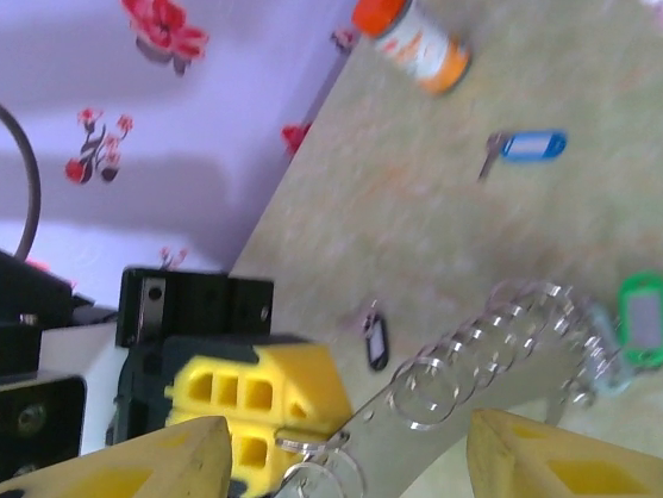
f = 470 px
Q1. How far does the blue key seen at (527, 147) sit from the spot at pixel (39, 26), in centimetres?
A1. about 59.7 cm

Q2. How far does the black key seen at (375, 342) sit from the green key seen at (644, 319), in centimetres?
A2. about 19.1 cm

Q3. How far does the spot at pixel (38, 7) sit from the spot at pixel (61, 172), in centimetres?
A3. about 20.1 cm

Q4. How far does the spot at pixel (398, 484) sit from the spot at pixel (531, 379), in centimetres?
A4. about 6.1 cm

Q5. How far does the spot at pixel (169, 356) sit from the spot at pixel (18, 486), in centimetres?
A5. about 10.4 cm

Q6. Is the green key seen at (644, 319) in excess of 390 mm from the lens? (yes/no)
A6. no

